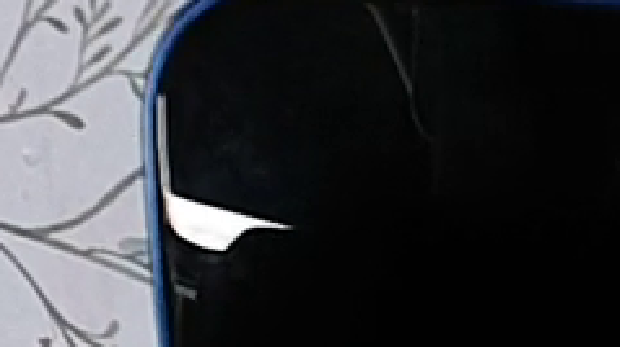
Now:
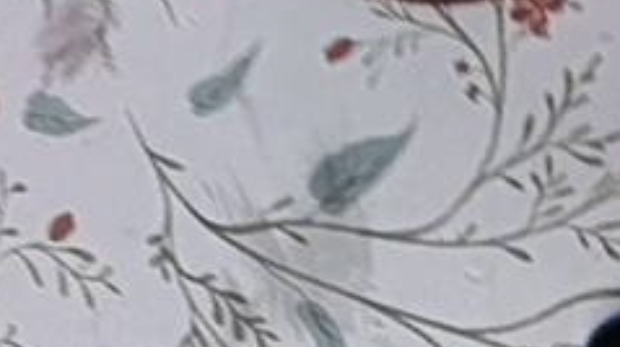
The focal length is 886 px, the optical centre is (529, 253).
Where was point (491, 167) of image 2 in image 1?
[34, 8]
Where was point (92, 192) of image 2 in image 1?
out of view
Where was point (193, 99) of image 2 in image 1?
out of view
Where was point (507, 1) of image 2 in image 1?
out of view
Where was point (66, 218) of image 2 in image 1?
out of view
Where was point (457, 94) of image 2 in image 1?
out of view
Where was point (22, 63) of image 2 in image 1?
out of view
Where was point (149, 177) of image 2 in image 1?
out of view
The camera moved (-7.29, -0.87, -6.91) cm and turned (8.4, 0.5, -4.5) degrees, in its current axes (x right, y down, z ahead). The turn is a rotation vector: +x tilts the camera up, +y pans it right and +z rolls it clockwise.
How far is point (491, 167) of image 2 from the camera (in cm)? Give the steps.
Match in image 1: (34, 8)
Lens distortion: too large to triangulate
Depth by eye ≈ 20.3 cm
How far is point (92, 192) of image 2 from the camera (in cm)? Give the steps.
Match in image 1: out of view, so can't triangulate
Depth by eye ≈ 22.9 cm
